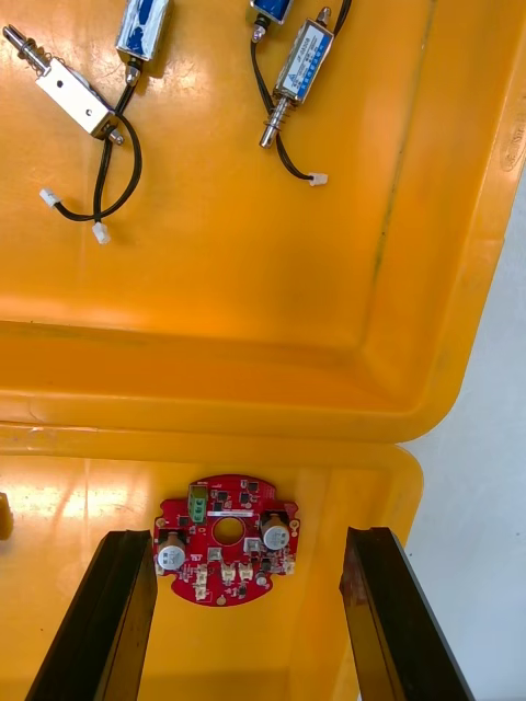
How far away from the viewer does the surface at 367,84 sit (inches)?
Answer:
I'd estimate 7.9 inches.
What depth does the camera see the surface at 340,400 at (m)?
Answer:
0.191 meters from the camera.
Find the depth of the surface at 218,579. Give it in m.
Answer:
It's roughly 0.272 meters from the lens.
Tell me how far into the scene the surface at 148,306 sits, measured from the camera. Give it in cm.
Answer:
Roughly 22.5 centimeters from the viewpoint.
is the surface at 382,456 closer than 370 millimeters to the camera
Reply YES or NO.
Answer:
YES.
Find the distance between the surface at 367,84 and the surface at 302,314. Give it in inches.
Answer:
Approximately 4.5 inches.
